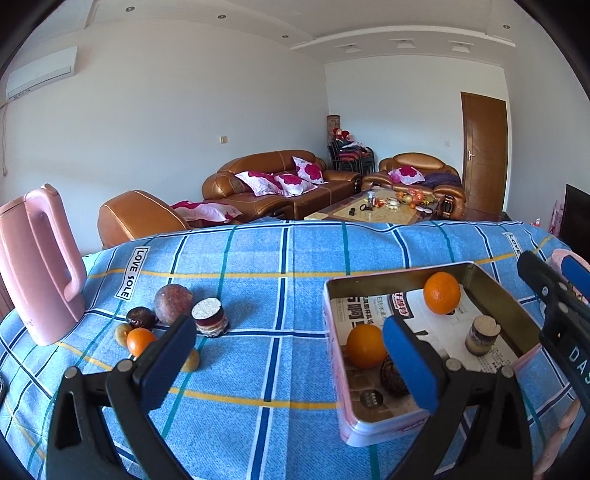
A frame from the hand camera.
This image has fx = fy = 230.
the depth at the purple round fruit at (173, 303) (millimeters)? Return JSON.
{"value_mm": 217}

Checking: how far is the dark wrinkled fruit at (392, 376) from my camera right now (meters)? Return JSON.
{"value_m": 0.139}

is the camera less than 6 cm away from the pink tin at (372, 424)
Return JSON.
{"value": false}

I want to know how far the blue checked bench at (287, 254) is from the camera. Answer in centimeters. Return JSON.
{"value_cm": 28.7}

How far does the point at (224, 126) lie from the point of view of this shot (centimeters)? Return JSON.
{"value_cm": 234.1}

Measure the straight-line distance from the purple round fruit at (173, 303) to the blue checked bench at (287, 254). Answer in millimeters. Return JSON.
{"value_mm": 151}

